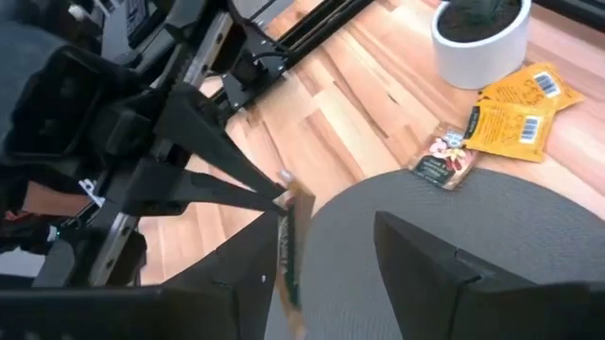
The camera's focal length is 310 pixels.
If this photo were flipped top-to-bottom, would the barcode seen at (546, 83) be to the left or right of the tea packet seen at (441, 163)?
Right
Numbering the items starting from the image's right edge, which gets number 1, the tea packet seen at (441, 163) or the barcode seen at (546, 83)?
The barcode
